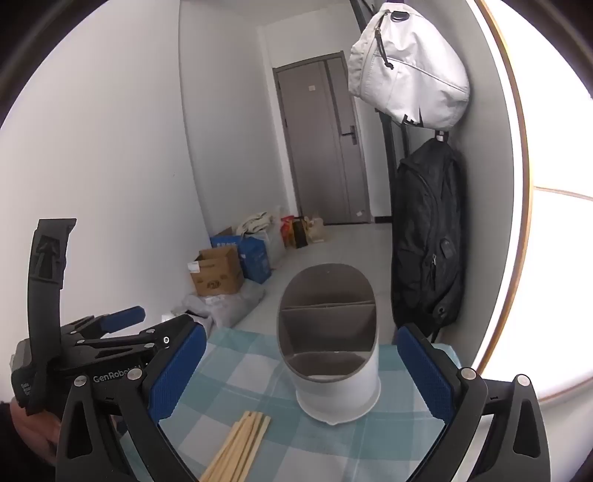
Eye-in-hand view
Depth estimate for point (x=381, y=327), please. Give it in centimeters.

Around 96.1 cm

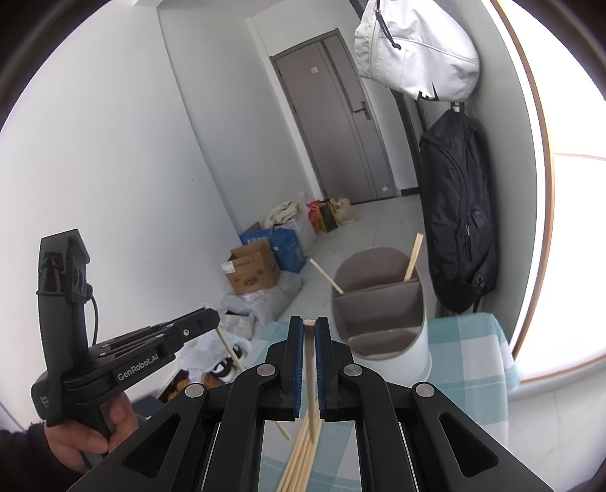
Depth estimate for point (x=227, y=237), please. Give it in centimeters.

Around 138.5 cm

